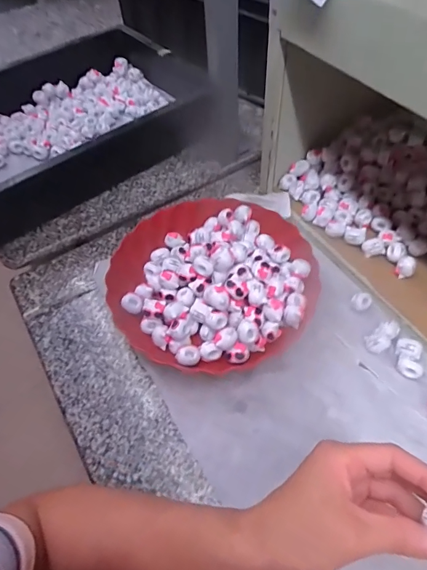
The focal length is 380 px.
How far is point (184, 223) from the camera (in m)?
0.43
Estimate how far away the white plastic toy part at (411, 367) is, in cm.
41.1
